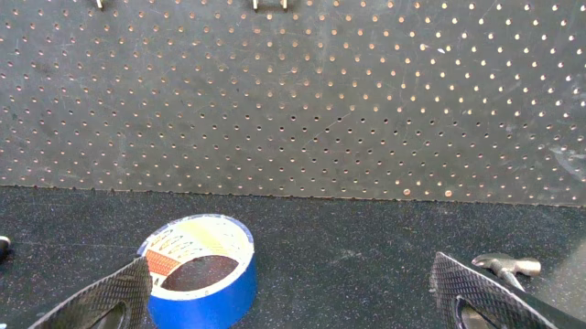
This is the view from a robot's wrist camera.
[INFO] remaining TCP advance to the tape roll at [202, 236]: 143 mm
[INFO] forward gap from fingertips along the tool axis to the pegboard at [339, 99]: 249 mm
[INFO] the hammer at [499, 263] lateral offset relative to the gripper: Right: 194 mm
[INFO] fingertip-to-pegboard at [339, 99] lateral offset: Right: 47 mm
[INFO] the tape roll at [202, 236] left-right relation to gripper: Left
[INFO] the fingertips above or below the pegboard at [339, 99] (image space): Below
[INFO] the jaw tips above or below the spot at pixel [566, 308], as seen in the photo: Above
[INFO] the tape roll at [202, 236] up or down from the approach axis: Down
